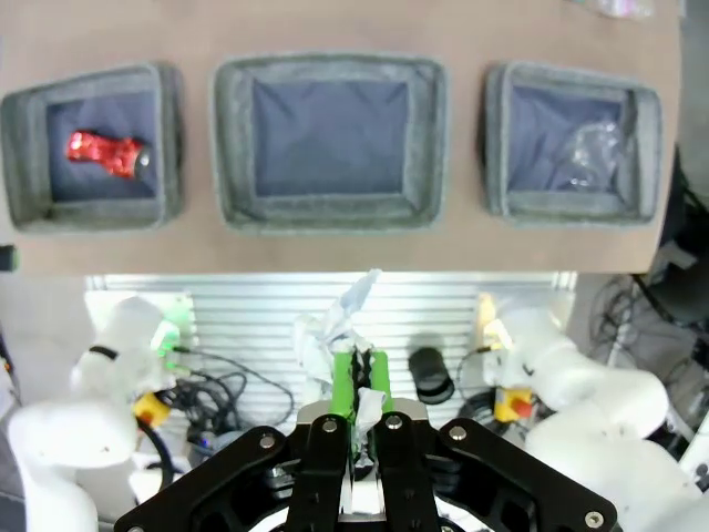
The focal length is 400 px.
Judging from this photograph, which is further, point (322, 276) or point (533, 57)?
point (322, 276)

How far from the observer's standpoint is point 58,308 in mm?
1543

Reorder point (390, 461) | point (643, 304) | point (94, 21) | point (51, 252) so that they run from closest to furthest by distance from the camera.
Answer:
point (390, 461)
point (94, 21)
point (51, 252)
point (643, 304)

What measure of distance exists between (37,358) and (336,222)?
2040mm

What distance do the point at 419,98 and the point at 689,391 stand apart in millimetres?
2848

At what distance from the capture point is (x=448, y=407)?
0.923 metres

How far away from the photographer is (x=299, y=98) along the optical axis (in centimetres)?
50.0

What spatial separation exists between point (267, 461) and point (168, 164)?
47.4cm

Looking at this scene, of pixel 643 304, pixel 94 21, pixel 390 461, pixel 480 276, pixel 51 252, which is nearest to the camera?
pixel 390 461

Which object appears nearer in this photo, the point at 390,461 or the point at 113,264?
the point at 390,461

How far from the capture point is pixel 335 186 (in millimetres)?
557

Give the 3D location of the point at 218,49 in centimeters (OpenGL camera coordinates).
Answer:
(-18.0, 31.3, -47.0)

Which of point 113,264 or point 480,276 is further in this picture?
point 480,276

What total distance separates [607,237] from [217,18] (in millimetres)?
709

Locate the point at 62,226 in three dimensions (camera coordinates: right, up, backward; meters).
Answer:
(-0.423, 0.079, -0.487)

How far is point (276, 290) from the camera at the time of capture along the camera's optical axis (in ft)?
2.515

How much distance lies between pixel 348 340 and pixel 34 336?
2.185 m

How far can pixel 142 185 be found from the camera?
0.530 metres

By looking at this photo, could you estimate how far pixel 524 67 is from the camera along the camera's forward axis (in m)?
0.439

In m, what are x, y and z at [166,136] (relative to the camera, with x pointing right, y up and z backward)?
(-0.231, 0.180, -0.453)

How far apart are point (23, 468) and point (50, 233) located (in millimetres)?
339

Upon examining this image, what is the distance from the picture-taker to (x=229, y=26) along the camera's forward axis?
457mm

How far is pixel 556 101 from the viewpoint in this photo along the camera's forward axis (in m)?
0.512
